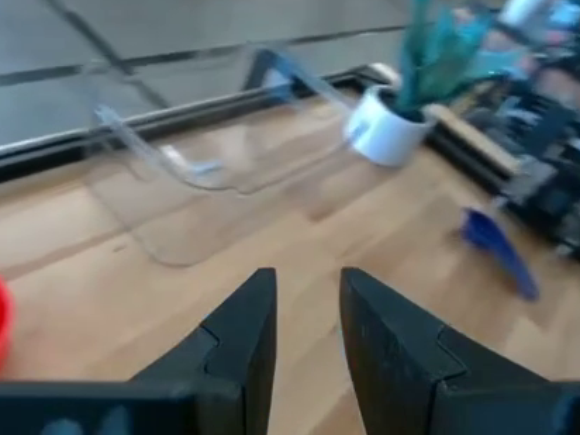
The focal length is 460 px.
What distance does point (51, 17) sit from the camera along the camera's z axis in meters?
2.328

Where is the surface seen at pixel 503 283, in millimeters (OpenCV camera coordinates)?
(258, 80, 561)

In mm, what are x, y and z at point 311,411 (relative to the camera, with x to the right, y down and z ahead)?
(16, 147, 348)

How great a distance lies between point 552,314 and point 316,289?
0.315 metres

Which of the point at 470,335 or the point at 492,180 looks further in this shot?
the point at 492,180

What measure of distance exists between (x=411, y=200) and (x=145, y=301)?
388mm

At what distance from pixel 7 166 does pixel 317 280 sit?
29.6 cm

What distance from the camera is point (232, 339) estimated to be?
69 mm

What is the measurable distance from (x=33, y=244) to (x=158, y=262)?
99 millimetres

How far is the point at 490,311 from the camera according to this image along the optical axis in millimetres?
515

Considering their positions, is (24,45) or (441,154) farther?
(24,45)

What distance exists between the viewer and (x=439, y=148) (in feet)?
2.455

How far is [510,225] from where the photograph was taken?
2.187 feet

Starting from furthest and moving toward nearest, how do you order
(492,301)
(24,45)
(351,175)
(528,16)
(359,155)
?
1. (24,45)
2. (528,16)
3. (359,155)
4. (351,175)
5. (492,301)

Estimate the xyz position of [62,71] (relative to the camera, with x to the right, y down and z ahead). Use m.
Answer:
(-1.068, -0.688, 2.079)

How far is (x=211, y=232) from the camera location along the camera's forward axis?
0.436m

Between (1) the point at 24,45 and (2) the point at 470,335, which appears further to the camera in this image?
(1) the point at 24,45

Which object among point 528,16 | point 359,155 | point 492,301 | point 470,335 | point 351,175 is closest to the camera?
point 470,335

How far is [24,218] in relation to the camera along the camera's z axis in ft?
1.203

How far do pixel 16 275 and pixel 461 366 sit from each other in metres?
0.352

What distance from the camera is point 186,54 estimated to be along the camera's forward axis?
8.517ft

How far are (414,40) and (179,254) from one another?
0.396 meters

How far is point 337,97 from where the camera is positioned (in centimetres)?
74.7
